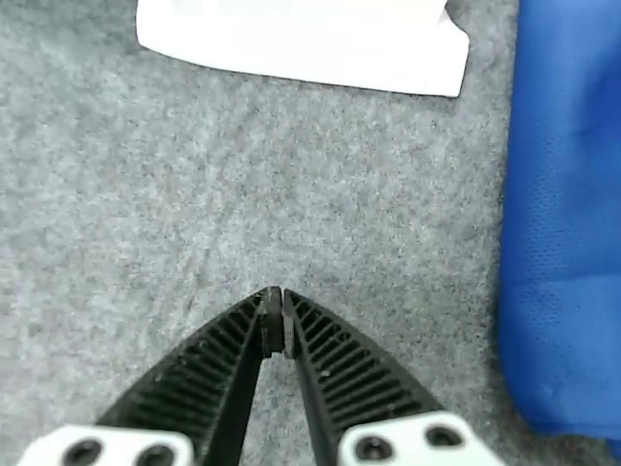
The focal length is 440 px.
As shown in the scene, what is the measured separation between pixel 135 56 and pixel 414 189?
0.350 ft

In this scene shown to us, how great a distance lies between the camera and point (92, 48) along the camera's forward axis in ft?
0.51

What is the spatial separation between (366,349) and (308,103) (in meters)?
0.09

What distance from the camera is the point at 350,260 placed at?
14.6 centimetres

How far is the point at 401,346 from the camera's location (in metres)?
0.14

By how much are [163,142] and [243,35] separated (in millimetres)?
45

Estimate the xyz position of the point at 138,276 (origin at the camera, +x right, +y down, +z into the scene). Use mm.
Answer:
(-53, 16, 147)

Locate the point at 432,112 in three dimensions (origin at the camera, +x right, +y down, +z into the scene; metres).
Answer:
(0.045, -0.039, 0.150)

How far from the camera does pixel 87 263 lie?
14.8 centimetres

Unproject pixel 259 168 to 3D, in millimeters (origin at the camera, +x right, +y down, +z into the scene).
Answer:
(-13, -20, 150)

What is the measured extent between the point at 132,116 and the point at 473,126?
11.6cm

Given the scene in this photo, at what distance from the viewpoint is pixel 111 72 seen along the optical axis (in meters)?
0.15

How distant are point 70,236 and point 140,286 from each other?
2.9cm

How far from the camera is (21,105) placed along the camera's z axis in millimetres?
153

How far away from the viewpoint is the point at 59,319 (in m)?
0.15

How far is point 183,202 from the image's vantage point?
14.9cm

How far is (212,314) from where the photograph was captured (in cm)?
14.6

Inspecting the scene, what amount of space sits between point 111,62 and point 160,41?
19mm
